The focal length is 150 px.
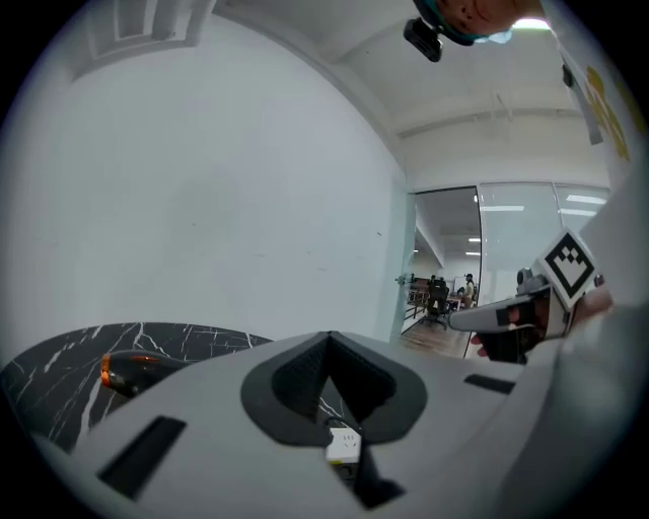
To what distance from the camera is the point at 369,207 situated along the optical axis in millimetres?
1188

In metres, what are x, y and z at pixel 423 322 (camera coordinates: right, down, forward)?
(2.351, 1.506, 3.186)

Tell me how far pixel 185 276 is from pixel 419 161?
254.9 cm

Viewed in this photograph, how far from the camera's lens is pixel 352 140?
1010mm

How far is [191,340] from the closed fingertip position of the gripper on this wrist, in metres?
0.53

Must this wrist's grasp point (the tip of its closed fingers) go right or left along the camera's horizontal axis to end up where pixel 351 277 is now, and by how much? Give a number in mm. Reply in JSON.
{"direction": "right", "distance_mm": 172}

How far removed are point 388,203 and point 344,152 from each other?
722 mm

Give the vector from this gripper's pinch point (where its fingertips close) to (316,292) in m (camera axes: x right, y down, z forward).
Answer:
(-0.059, 0.127, 0.744)

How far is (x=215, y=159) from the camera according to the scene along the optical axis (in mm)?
453

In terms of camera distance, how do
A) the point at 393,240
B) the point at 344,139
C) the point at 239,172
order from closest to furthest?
the point at 239,172
the point at 344,139
the point at 393,240

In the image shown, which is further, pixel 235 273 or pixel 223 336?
pixel 235 273

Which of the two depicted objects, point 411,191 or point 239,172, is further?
point 411,191

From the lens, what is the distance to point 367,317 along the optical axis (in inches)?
49.74

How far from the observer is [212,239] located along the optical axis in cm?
48.4

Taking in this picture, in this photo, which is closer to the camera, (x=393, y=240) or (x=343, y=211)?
(x=343, y=211)

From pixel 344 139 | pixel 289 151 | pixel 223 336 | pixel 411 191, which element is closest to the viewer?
pixel 223 336

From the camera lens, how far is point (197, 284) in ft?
1.48

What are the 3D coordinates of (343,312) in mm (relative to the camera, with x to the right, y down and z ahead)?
(121, 365, 1033)

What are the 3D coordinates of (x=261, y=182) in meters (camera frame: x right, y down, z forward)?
(-0.282, -0.339, 0.596)

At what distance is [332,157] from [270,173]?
470mm

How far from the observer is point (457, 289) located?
3448 mm

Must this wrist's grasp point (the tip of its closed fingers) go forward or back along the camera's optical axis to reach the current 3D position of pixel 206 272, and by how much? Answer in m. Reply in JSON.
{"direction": "forward", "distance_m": 0.363}

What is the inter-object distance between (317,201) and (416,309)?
12.354 feet

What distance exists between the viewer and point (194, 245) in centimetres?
43.9

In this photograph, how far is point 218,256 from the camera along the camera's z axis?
1.651ft

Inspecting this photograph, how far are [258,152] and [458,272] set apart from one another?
17.109 ft

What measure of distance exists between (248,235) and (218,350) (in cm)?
43.0
